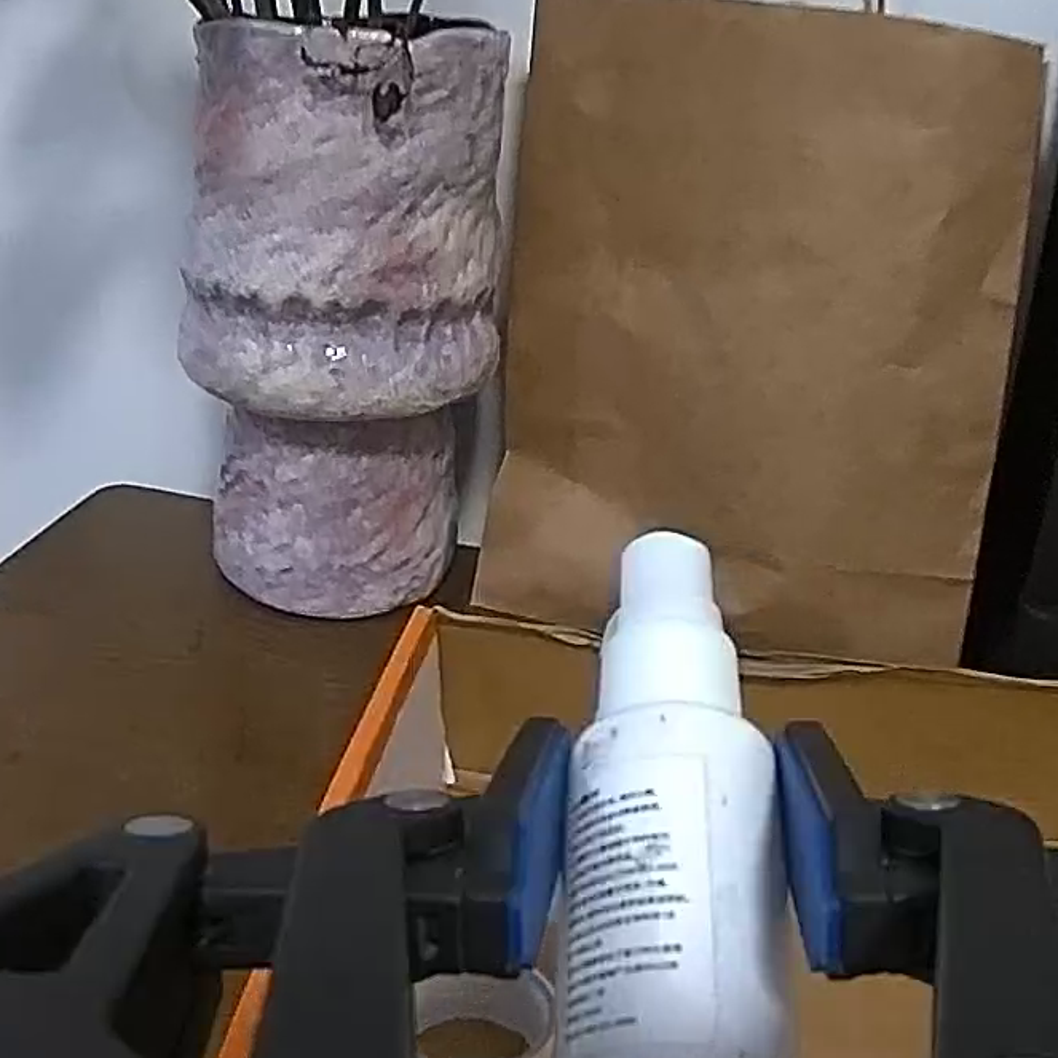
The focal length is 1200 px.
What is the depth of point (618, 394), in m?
0.48
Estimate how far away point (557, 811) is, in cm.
13.0
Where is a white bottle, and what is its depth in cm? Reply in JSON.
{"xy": [679, 892], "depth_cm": 12.1}
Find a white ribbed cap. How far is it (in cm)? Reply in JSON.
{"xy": [669, 647], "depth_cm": 15.4}
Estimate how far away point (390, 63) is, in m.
0.39
